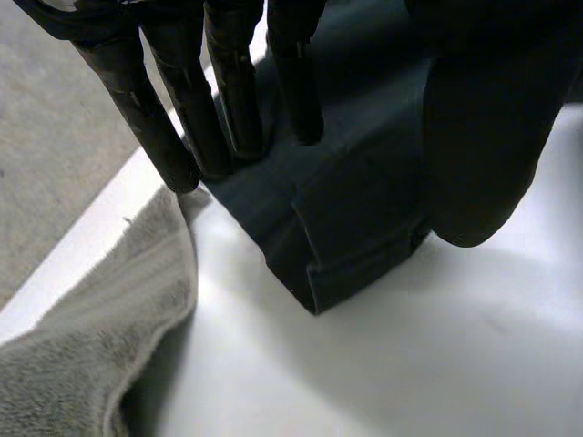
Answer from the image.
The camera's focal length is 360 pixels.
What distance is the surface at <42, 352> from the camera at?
17.3 cm
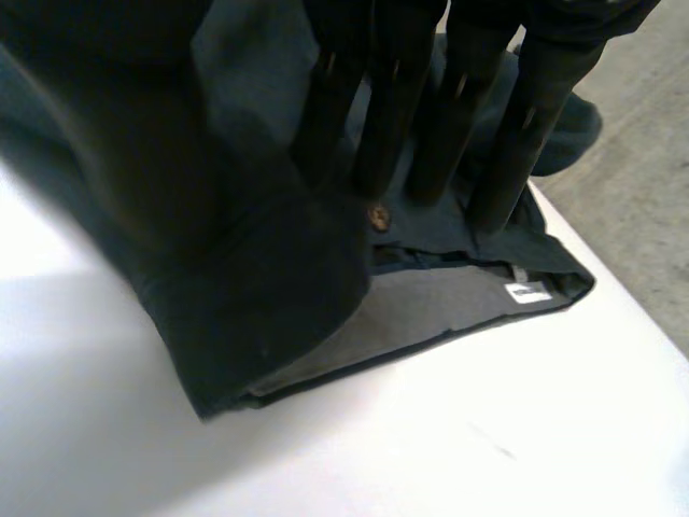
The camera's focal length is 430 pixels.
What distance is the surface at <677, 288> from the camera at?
54.2 cm
